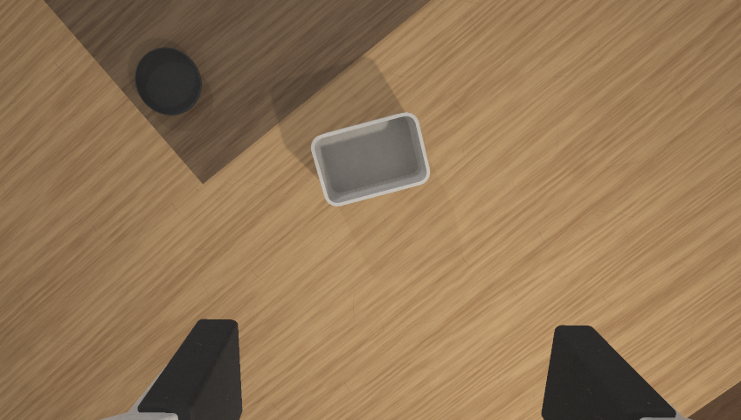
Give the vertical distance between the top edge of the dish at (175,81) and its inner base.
About 1 cm.
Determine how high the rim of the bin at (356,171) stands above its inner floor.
About 6 cm.
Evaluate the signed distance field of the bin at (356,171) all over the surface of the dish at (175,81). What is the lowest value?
About 13 cm.
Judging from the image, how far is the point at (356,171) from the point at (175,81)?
About 21 cm.
